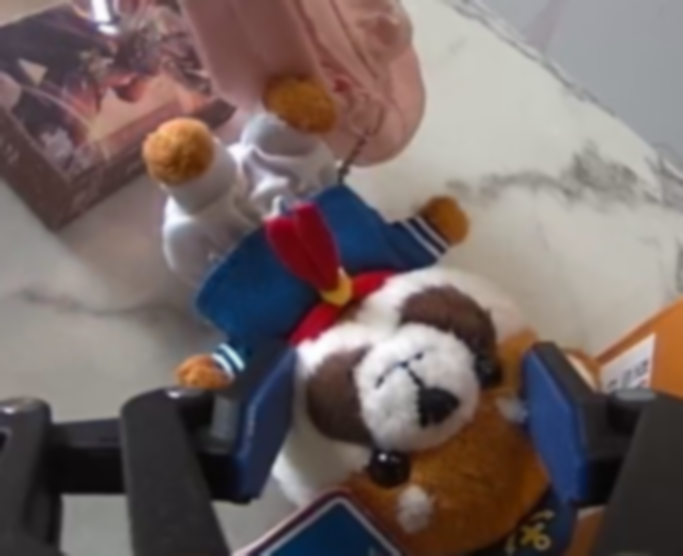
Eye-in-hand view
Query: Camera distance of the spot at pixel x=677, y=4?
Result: About 124.7 cm.
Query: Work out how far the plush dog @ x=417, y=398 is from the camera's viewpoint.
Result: About 12.8 cm.
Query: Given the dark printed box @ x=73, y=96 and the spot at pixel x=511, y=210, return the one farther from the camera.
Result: The spot at pixel x=511, y=210.
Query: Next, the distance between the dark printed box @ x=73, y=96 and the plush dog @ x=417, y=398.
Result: About 13.0 cm.
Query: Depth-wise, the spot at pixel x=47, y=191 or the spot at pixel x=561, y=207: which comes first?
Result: The spot at pixel x=47, y=191.
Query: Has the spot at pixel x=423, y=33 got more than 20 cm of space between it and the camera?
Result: Yep.
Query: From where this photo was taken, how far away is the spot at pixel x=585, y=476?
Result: About 9.4 cm.
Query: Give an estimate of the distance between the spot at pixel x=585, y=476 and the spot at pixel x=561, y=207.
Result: About 26.7 cm.
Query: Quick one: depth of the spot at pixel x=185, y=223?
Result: About 16.8 cm.
